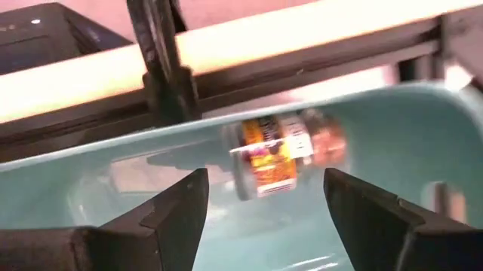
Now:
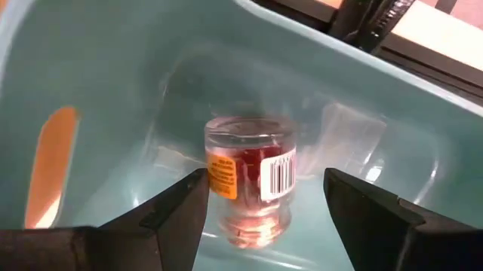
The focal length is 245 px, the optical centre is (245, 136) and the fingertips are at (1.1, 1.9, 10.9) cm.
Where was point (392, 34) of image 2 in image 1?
[197, 75]
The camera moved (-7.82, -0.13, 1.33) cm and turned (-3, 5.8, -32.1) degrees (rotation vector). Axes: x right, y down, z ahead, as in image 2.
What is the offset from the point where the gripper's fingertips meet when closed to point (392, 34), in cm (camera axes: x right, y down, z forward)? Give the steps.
Match in image 1: (197, 75)
Lens distortion: small
With the camera's turn undone = (197, 75) rotated by (3, -5.8, 32.1) degrees = (216, 37)
Parallax in x = 216 - 392 = -176 px
Pixels from centre = 216 - 245 = -29 px
Depth = (focal length × move right - pixels from centre × move ahead) / parallax = (245 × (-7.82) - (-29) × 1.33) / (-176) = (-1915.9 - (-38.57)) / (-176) = -1877.33 / (-176) = 10.7 cm
Right of the camera = (x - centre x) × depth / focal length = (392 - 245) × 10.7 / 245 = 6.4 cm
Down from the camera = (y - centre y) × depth / focal length = (34 - 136) × 10.7 / 245 = -4.5 cm
From the fingertips = (right, down, depth) - fingertips = (6.4, -4.5, 10.7) - (1.1, 1.9, 10.9) = (5.3, -6.4, -0.2) cm
Between the fingers? no
